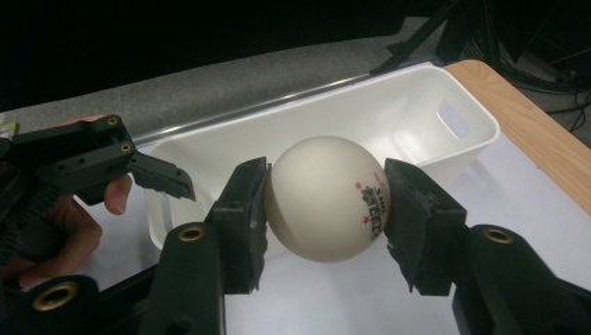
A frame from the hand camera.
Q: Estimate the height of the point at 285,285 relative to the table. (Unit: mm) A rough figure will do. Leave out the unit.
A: 0
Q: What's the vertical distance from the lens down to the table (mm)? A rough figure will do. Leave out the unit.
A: 283
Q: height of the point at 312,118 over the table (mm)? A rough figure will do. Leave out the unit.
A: 73
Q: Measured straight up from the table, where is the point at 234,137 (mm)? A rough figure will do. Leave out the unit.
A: 79
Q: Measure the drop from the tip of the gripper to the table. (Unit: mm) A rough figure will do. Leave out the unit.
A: 186
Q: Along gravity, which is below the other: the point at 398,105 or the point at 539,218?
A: point at 539,218
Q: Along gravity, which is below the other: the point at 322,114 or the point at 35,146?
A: point at 322,114
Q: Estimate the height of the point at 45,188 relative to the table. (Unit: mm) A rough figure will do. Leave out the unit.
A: 144
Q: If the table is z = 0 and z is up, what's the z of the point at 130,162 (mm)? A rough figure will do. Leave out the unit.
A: 140
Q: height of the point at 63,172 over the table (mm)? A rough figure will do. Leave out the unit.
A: 147
